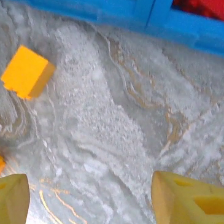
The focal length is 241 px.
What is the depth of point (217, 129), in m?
0.229
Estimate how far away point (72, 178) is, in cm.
24.0
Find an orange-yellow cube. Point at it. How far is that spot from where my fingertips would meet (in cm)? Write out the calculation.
Where the fingertips would meet: at (90, 184), depth: about 9.3 cm
Orange-yellow cube: at (27, 72), depth: about 22.1 cm
Forward = object depth - fingertip depth = 22.1 - 9.3 = 12.8 cm
Right of the fingertips: about -5.6 cm
Down from the fingertips: about -5.5 cm
Straight-line distance = sqrt(forward^2 + right^2 + down^2) = sqrt(12.8^2 + (-5.6)^2 + (-5.5)^2) = 15.0 cm
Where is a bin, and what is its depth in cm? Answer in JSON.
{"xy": [75, 4], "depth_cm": 20.4}
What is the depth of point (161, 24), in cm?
18.8
